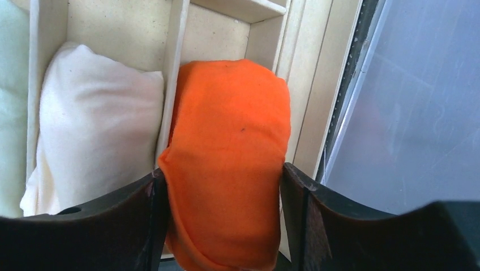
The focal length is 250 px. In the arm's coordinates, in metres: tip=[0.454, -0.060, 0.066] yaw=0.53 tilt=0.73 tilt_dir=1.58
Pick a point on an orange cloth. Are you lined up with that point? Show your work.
Orange cloth: pixel (222, 158)
Where the gripper would land if lowered straight down: (227, 166)
Gap right in the picture ≈ -0.012 m
Gap up in the picture ≈ 0.015 m
Picture right, in the arm's axes = (cos(yaw), sin(yaw)) = (cos(0.53), sin(0.53)) = (0.863, 0.506)
Picture up, in the arm's axes = (-sin(yaw), cos(yaw)) = (-0.506, 0.863)
Move = gap right × picture right + gap up × picture up = -0.012 × (0.863, 0.506) + 0.015 × (-0.506, 0.863) = (-0.018, 0.007) m
Goal = tip + move = (0.454, -0.060) + (-0.018, 0.007) = (0.436, -0.053) m
Distance to move = √((-0.018)² + 0.007²) = 0.019 m
Lined up (within 0.02 m)? 0.019 < 0.02, so yes
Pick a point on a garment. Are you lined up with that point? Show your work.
Garment: pixel (102, 98)
Where the gripper would land if lowered straight down: (227, 166)
Gap right in the picture ≈ -0.062 m
Gap up in the picture ≈ 0.044 m
Picture right, in the arm's axes = (cos(yaw), sin(yaw)) = (cos(0.53), sin(0.53)) = (0.863, 0.506)
Picture up, in the arm's axes = (-sin(yaw), cos(yaw)) = (-0.506, 0.863)
Move = gap right × picture right + gap up × picture up = -0.062 × (0.863, 0.506) + 0.044 × (-0.506, 0.863) = (-0.076, 0.007) m
Goal = tip + move = (0.454, -0.060) + (-0.076, 0.007) = (0.378, -0.053) m
Distance to move = √((-0.076)² + 0.007²) = 0.076 m
Lined up (within 0.02 m)? 0.076 ≥ 0.02, so no
